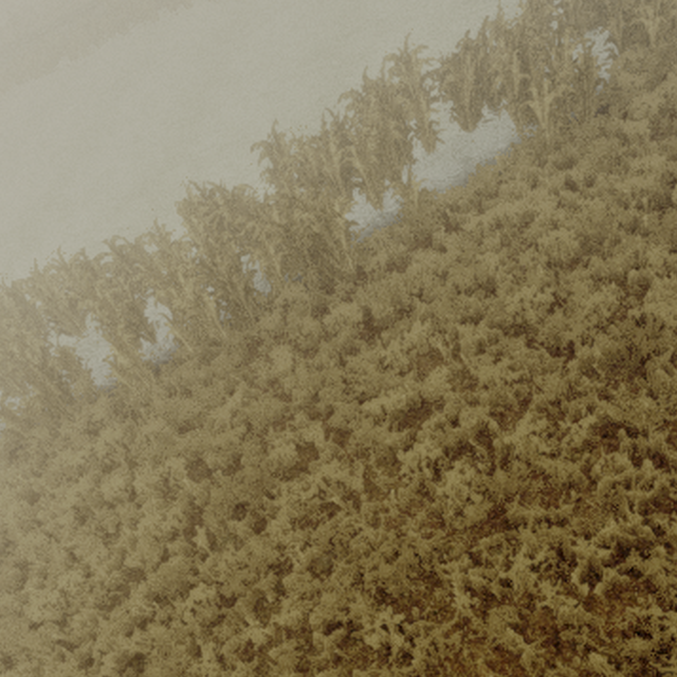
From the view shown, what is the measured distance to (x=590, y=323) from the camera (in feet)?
29.1

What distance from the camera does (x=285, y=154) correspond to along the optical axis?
48.1ft

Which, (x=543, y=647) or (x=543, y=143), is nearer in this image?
(x=543, y=647)

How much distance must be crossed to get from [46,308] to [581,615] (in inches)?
475

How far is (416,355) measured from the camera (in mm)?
10094

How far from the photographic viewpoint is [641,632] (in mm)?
6358

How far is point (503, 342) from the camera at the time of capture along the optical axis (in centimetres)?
922

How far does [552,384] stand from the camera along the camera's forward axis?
332 inches

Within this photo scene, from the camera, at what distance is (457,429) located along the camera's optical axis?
839cm

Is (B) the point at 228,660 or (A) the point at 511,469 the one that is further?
(A) the point at 511,469

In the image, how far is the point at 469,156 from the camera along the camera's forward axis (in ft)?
45.3

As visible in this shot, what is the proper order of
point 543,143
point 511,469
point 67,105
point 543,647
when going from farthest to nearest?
point 67,105
point 543,143
point 511,469
point 543,647

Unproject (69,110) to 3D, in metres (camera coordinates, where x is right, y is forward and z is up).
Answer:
(-12.74, 28.82, 10.51)

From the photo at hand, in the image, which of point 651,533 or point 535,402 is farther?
point 535,402

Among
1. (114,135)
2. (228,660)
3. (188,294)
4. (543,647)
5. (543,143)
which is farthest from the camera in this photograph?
(114,135)

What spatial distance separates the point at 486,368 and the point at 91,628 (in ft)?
22.2

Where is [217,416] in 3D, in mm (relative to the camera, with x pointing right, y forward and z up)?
(-2085, 10053, -1348)

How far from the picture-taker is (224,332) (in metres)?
11.6

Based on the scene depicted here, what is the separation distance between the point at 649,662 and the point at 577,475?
89.8 inches

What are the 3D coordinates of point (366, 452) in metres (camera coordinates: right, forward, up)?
(0.39, 8.98, -1.73)

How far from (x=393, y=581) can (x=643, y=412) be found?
151 inches

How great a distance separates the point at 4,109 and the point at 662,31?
108 ft

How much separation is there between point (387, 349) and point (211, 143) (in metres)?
13.4
